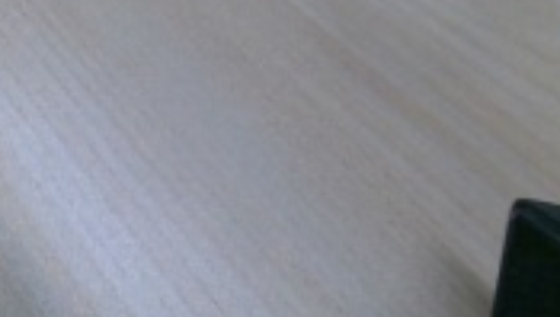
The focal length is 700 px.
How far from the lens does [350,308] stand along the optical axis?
10.7 cm

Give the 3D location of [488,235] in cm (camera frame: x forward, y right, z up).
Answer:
(11.8, 3.2, -1.2)

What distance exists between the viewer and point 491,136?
12.8 centimetres

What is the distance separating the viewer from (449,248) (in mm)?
115

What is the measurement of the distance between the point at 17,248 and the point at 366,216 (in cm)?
5.6

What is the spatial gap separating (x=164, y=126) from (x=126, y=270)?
0.027 m

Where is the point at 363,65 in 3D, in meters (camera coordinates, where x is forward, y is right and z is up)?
(0.132, 0.014, 0.017)

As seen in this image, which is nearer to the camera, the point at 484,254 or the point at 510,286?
the point at 510,286

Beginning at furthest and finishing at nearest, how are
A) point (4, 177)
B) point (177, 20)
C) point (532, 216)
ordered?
point (177, 20)
point (4, 177)
point (532, 216)

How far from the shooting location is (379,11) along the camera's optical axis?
14.0 centimetres

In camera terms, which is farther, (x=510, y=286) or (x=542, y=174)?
(x=542, y=174)

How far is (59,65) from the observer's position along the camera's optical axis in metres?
0.122

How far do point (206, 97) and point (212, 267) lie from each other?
3.2 cm

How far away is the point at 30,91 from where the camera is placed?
0.389 feet

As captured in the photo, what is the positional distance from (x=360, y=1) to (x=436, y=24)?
0.049ft

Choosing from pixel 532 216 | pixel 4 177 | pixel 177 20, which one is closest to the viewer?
pixel 532 216

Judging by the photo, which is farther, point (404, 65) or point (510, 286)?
point (404, 65)

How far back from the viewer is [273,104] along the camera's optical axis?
4.91 inches

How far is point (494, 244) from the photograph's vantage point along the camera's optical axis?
4.61 inches

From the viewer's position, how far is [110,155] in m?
0.114

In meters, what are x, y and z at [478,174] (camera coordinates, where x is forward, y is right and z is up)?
(0.124, 0.032, -0.003)

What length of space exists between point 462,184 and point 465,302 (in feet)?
0.069

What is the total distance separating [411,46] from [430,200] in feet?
0.106
